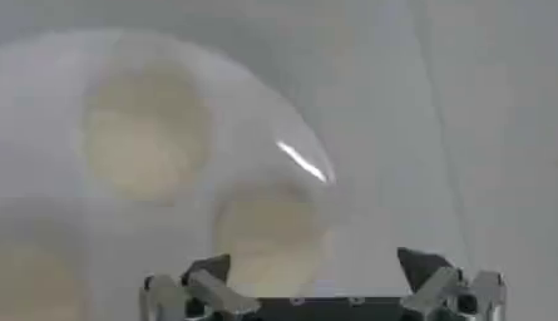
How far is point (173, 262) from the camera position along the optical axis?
0.28m

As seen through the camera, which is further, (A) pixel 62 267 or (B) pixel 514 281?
(B) pixel 514 281

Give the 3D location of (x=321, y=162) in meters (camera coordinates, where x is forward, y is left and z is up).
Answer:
(0.322, -0.034, -0.002)

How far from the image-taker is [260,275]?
302 mm

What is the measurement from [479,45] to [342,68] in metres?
0.15

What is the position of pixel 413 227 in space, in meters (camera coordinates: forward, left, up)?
(0.393, -0.131, -0.065)

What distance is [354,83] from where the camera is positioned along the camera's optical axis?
39.4 centimetres

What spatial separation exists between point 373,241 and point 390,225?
0.03 metres

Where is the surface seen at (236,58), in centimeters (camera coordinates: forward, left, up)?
(33.8, 3.5, 8.4)

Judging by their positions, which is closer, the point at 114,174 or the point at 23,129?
the point at 23,129

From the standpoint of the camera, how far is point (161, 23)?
12.32 inches

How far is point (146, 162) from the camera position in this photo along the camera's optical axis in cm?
27.8

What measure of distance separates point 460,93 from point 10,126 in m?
0.40

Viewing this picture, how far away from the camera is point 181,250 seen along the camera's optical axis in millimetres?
280

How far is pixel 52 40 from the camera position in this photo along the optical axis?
24.7cm

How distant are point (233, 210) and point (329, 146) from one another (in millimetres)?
110

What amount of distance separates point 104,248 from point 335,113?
221mm

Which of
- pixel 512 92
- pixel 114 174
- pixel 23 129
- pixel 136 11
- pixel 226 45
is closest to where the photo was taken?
pixel 23 129

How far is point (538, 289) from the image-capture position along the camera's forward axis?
36.8 cm

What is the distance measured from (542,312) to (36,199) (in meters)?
0.42

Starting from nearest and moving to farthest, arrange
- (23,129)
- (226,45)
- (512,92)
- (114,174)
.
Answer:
(23,129) → (114,174) → (226,45) → (512,92)

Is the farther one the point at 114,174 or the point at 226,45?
the point at 226,45

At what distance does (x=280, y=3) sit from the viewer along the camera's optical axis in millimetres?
373
